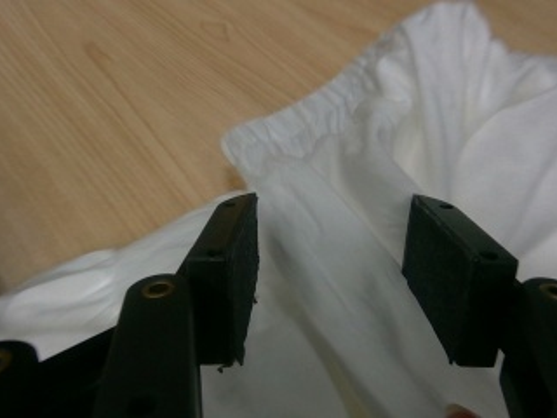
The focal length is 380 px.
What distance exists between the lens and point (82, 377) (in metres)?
0.062

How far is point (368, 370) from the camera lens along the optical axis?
4.82 inches

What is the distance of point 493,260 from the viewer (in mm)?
68

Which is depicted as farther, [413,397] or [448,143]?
[448,143]

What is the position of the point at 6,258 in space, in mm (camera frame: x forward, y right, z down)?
(158, -111, 20)

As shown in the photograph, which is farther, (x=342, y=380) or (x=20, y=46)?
(x=20, y=46)

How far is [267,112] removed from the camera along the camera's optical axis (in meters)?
0.191

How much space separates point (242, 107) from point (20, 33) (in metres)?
0.133

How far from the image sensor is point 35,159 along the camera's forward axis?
0.178m

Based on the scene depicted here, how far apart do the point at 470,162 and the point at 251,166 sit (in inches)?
4.13

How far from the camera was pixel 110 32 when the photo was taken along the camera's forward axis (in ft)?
0.703

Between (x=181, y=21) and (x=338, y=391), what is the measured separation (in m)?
0.206

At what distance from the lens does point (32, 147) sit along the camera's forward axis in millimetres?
181

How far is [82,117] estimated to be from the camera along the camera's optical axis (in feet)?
0.619

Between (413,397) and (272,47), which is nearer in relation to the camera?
(413,397)

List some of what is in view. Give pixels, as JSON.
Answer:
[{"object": "gathered hem", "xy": [319, 122]}]

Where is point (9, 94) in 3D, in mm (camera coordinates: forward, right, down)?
(194, -135, -57)

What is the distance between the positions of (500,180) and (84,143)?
197mm
